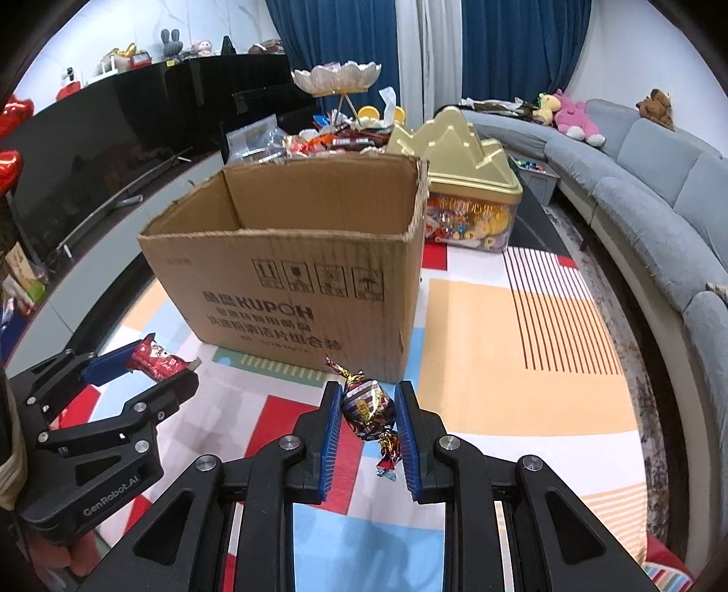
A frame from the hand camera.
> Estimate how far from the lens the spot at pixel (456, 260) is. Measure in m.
~0.362 m
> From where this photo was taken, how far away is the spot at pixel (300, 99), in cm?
~182.0 cm
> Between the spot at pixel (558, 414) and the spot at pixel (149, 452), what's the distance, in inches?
~11.7 in
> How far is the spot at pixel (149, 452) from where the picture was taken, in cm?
~7.6 cm
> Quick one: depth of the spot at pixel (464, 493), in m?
~0.058 m
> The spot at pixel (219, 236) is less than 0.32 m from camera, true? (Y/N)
Y
